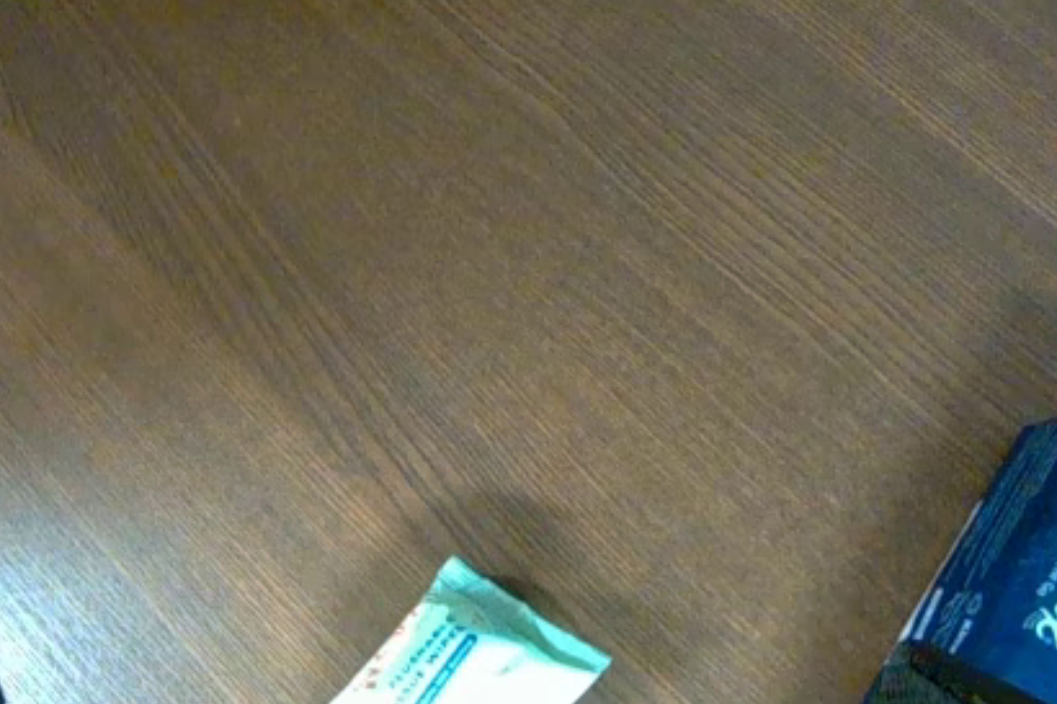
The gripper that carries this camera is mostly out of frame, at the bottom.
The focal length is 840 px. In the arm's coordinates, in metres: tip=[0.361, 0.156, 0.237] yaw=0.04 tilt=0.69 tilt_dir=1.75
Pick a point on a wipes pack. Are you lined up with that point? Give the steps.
Wipes pack: pixel (475, 674)
Spot straight below the gripper: (528, 624)
Offset right in the picture ≈ -0.018 m
Offset up in the picture ≈ -0.017 m
Picture right, in the arm's axes = (cos(yaw), sin(yaw)) = (cos(0.04), sin(0.04)) = (0.999, 0.040)
Picture up, in the arm's axes = (-sin(yaw), cos(yaw)) = (-0.040, 0.999)
Move = offset right × picture right + offset up × picture up = -0.018 × (0.999, 0.040) + (-0.017) × (-0.040, 0.999) = (-0.017, -0.018) m
New position = tip + move = (0.361, 0.156) + (-0.017, -0.018) = (0.344, 0.138) m
Distance to move = √((-0.017)² + (-0.018)²) = 0.025 m
Lined up (within 0.02 m)? 0.025 ≥ 0.02, so no
